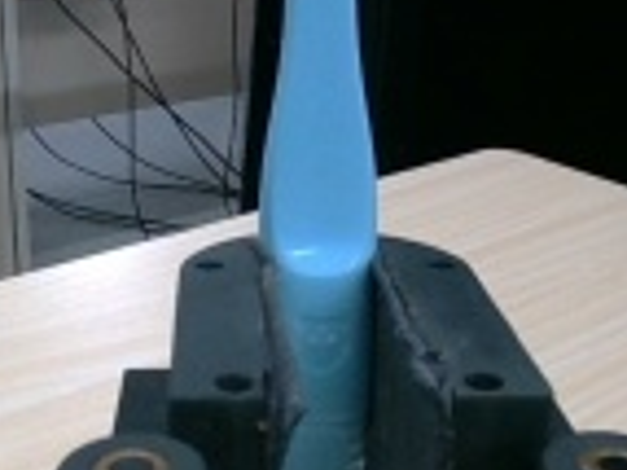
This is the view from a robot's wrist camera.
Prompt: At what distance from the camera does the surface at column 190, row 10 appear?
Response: 1.85m

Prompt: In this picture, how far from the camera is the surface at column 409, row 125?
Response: 1.56m

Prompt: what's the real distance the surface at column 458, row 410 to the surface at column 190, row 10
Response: 1.84m

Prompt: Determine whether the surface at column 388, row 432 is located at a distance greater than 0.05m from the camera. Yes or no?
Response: yes

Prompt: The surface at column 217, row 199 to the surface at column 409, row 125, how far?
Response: 0.66m

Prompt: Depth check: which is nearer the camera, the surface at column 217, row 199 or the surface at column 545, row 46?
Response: the surface at column 545, row 46

